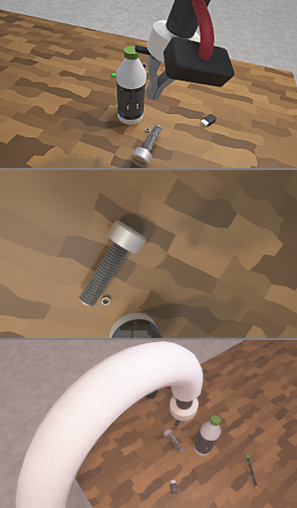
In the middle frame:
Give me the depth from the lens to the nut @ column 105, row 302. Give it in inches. ~11.2 inches.
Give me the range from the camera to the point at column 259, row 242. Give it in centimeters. ~31.7 centimeters.
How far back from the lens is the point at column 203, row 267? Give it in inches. ~12.1 inches.
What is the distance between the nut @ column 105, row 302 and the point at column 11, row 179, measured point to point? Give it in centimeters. ~16.0 centimeters.
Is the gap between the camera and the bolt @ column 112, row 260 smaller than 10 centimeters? No.
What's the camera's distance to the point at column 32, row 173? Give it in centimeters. ~23.1 centimeters.
